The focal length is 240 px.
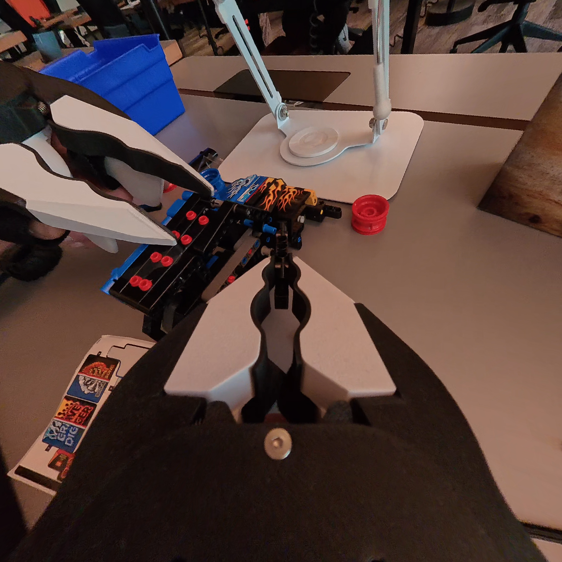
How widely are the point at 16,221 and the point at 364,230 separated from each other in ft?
0.763

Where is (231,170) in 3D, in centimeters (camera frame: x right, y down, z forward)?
(-6.5, -14.5, 30.8)

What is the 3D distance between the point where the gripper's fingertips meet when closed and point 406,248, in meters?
0.116

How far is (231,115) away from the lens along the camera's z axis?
15.62 inches

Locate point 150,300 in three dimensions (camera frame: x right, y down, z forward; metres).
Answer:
(-0.070, 0.011, 0.126)

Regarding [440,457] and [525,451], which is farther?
[525,451]

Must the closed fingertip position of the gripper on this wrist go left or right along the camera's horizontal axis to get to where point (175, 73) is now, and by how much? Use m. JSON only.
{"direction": "left", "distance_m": 0.259}

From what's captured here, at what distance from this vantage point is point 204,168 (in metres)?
0.326

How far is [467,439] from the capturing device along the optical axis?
5.4 centimetres

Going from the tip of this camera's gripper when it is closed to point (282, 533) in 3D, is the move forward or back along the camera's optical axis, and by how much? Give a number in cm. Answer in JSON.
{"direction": "back", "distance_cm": 11.4}

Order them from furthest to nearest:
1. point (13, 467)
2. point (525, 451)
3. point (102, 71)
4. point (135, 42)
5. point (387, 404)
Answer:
point (135, 42) → point (102, 71) → point (13, 467) → point (525, 451) → point (387, 404)

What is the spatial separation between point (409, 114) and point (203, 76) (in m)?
0.475

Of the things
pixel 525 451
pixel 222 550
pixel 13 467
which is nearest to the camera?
pixel 222 550

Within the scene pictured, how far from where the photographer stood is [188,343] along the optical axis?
77 millimetres

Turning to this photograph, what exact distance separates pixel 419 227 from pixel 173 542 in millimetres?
235

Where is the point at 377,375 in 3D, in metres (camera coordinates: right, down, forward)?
(0.028, 0.027, 0.068)

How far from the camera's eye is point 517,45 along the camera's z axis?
4.369ft

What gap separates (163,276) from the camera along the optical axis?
0.430 feet

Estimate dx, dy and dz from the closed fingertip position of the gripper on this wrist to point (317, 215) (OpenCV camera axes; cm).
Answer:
(3.1, -4.3, 5.4)

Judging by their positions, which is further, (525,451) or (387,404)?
(525,451)

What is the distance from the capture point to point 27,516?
0.155 metres

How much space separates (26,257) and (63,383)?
16.9 centimetres

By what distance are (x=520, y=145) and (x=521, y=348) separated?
0.133 m

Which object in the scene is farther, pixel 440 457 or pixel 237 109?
pixel 237 109

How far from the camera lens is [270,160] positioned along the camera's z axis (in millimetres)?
300

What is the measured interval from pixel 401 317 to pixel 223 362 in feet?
0.475

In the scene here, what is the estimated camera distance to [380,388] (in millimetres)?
64
